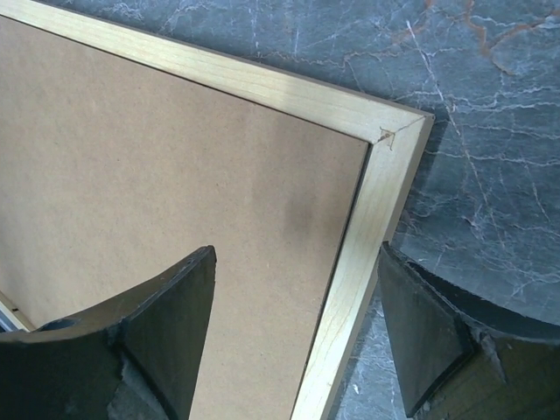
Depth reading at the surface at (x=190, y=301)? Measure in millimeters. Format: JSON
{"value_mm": 114}

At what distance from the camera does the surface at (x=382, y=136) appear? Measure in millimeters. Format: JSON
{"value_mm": 142}

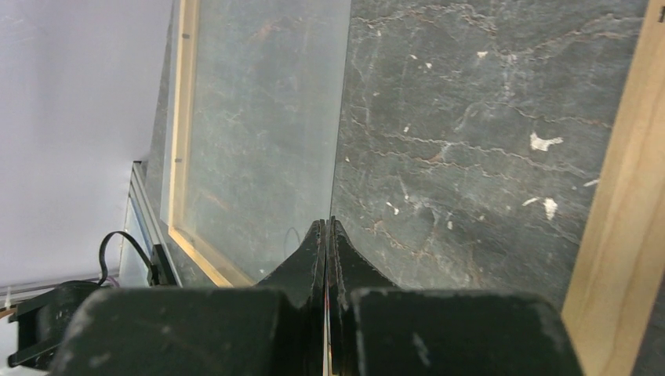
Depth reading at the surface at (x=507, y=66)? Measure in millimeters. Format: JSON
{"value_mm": 138}

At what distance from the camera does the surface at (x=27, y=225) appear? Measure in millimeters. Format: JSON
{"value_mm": 594}

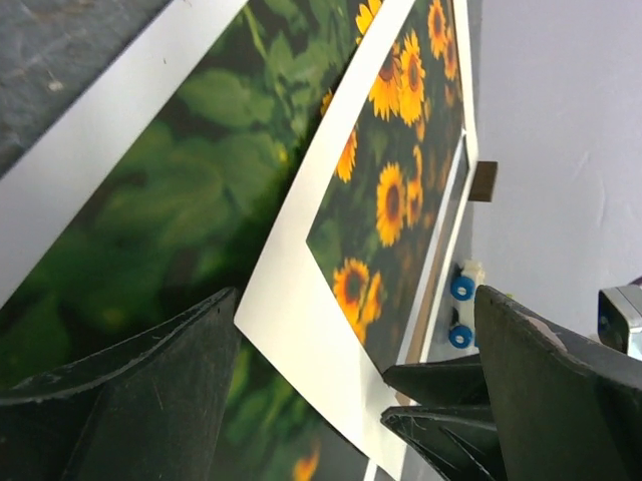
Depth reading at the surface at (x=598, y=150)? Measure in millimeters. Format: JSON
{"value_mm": 525}

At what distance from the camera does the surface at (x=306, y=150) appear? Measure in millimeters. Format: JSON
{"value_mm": 188}

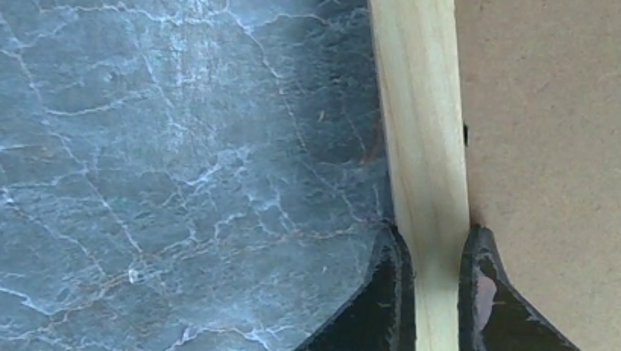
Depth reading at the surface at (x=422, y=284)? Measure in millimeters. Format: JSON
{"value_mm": 106}

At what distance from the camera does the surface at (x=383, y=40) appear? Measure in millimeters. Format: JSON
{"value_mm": 120}

